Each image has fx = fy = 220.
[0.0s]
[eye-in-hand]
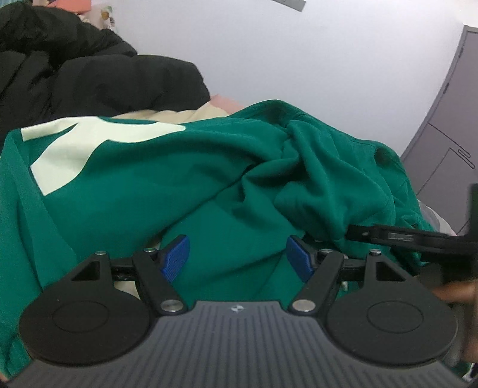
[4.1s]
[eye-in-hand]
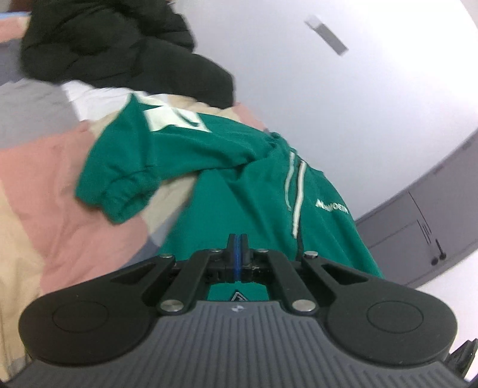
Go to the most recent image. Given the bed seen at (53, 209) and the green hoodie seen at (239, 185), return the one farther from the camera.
The green hoodie, by depth.
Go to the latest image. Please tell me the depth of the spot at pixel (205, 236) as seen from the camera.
Looks like 1.1 ft.
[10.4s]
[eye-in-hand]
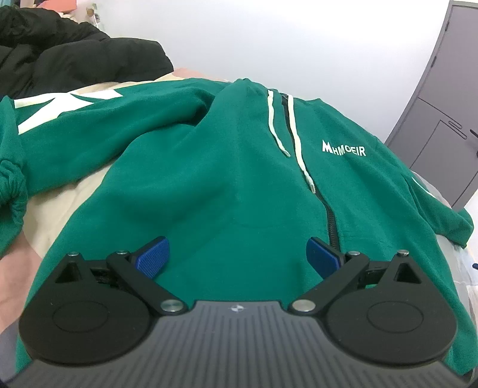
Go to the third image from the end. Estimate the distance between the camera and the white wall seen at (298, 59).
Approximately 4.3 ft.
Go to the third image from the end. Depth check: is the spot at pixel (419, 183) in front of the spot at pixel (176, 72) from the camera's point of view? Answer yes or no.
No.
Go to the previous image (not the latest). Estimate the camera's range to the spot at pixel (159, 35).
I'd say 1.9 ft.
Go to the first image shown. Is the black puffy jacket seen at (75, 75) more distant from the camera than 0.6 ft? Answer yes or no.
Yes.
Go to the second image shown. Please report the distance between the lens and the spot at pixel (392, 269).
Maybe 4.1 ft.
